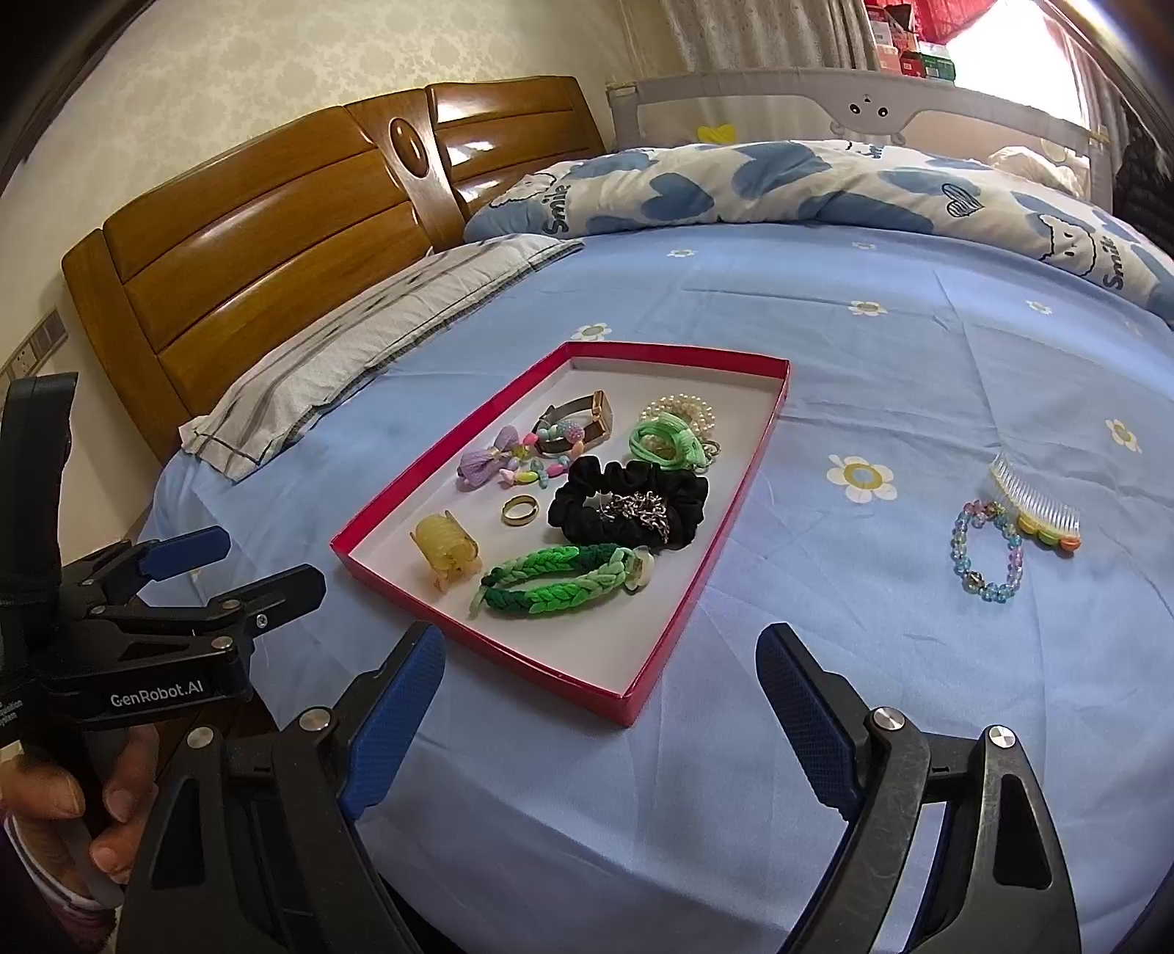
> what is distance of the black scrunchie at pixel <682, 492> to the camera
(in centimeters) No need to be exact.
Approx. 24cm
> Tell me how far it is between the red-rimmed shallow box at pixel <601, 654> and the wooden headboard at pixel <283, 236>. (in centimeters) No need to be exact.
Approx. 102cm
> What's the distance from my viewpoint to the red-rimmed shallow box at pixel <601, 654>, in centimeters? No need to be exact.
Approx. 20cm
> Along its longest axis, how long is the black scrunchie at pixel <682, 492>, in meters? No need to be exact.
Approx. 0.08m
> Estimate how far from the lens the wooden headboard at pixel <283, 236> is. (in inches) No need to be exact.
Approx. 26in
